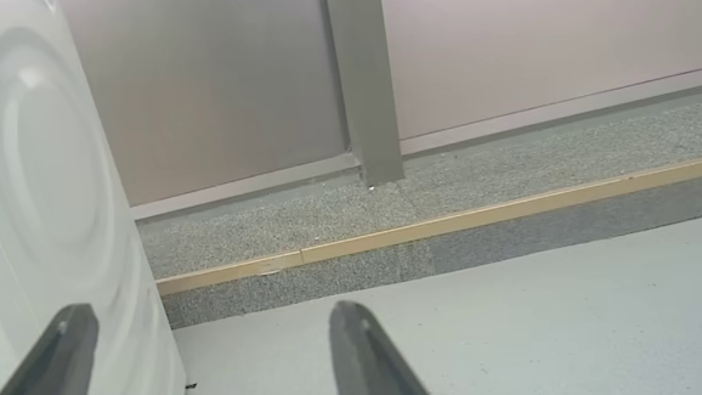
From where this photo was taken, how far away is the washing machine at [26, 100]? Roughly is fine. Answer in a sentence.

The distance from the camera to the washing machine at [26, 100] is 0.6 m.

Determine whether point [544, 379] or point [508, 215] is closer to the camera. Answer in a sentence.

Looking at point [544, 379] and point [508, 215], what sits nearer the lens is point [544, 379].

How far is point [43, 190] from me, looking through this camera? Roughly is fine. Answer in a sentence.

The distance from the camera to point [43, 190] comes out to 0.5 m.

